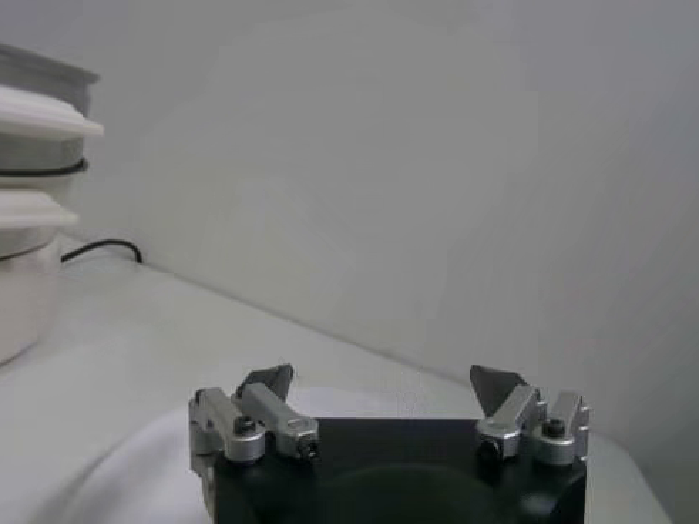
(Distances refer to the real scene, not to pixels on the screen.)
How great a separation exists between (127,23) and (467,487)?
2.178 ft

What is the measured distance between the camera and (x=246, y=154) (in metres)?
0.567

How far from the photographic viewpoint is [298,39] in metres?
0.534

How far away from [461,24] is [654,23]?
0.175 meters

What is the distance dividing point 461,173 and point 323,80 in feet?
0.618

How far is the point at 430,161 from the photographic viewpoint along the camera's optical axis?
19.82 inches

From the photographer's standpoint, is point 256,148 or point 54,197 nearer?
point 54,197

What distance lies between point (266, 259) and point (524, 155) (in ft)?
1.051

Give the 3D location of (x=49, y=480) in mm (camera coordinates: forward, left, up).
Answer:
(266, 171, -124)

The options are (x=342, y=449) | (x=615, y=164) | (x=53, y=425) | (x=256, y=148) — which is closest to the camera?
(x=342, y=449)

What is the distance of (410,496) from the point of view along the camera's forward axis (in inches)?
4.95

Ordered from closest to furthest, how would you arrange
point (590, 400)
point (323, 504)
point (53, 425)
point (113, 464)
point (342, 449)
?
point (323, 504), point (342, 449), point (113, 464), point (53, 425), point (590, 400)

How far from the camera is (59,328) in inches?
16.53

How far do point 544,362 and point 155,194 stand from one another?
518 mm

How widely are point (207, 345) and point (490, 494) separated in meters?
0.386

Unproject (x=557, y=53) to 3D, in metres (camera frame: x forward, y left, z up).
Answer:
(0.448, -0.203, 0.204)

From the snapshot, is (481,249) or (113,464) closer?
(113,464)

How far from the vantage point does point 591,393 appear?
49.9 cm

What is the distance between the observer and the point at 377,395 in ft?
1.526

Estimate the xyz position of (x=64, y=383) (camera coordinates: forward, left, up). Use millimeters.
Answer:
(351, 213, -91)

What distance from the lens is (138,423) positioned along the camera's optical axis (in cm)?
33.1

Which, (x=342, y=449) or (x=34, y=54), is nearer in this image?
(x=342, y=449)

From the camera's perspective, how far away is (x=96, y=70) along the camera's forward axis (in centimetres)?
61.0
